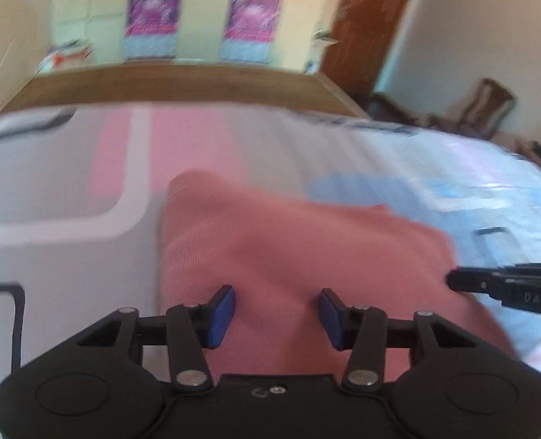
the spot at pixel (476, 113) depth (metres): 1.871
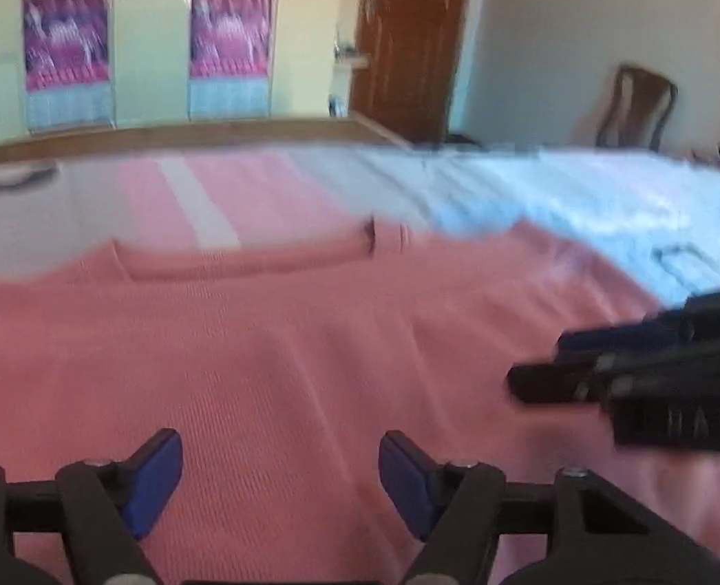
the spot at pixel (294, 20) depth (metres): 2.182
